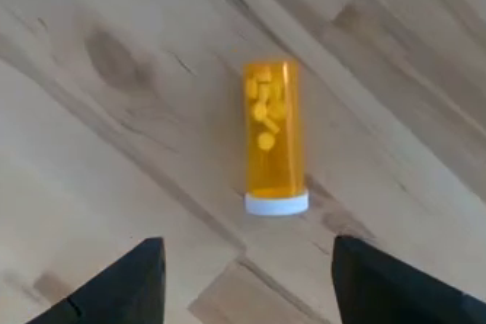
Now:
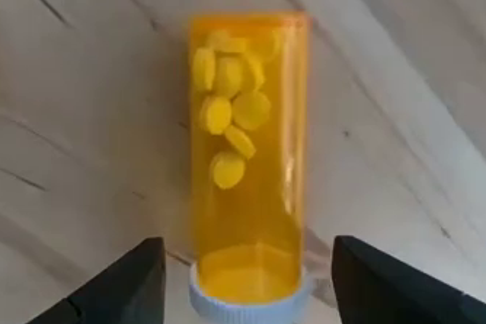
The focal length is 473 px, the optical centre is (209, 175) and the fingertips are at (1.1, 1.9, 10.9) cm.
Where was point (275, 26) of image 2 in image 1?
[282, 65]
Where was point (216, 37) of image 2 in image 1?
[257, 74]
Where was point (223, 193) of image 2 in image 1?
[264, 152]
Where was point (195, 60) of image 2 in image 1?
[247, 85]
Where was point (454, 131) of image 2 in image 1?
[397, 123]
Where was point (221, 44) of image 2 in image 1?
[259, 77]
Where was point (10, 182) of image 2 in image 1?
[162, 149]
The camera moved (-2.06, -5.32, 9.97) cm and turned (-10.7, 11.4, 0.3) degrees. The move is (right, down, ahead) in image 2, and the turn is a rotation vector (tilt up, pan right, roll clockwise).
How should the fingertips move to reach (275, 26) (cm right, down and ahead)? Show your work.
In image 1: (282, 65)
Lens distortion: small
Corrected for the turn = (282, 65) rotated by (10.7, -11.4, -0.3) degrees = (188, -32)
Shift in x = 188 - 275 = -87 px
Pixels from centre = 188 - 209 = -21 px
Depth = (focal length * move right - pixels from centre * move ahead) / shift = (473 * (-2.06) - (-21) * 9.97) / (-87) = (-974.38 - (-209.37)) / (-87) = -765.01 / (-87) = 8.8 cm
Right of the camera = (x - centre x) * depth / focal length = (275 - 209) * 8.8 / 473 = 1.2 cm
Down from the camera = (y - centre y) * depth / focal length = (26 - 175) * 8.8 / 473 = -2.8 cm
From the fingertips = (right, down, depth) - fingertips = (1.2, -2.8, 8.8) - (1.1, 1.9, 10.9) = (0.1, -4.7, -2.1) cm
Is that point where the fingertips would close? no
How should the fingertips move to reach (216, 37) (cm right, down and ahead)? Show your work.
In image 1: (257, 74)
Lens distortion: small
Corrected for the turn = (257, 74) rotated by (10.7, -11.4, -0.3) degrees = (162, -24)
Shift in y = -24 - 37 = -61 px
Pixels from centre = -24 - 175 = -199 px
Depth = (focal length * move down - pixels from centre * move ahead) / shift = (473 * (-5.32) - (-199) * 9.97) / (-61) = (-2516.36 - (-1984.03)) / (-61) = -532.33 / (-61) = 8.7 cm
Right of the camera = (x - centre x) * depth / focal length = (216 - 209) * 8.7 / 473 = 0.1 cm
Down from the camera = (y - centre y) * depth / focal length = (37 - 175) * 8.7 / 473 = -2.5 cm
From the fingertips = (right, down, depth) - fingertips = (0.1, -2.5, 8.7) - (1.1, 1.9, 10.9) = (-1.0, -4.4, -2.2) cm
Is that point where the fingertips would close? no
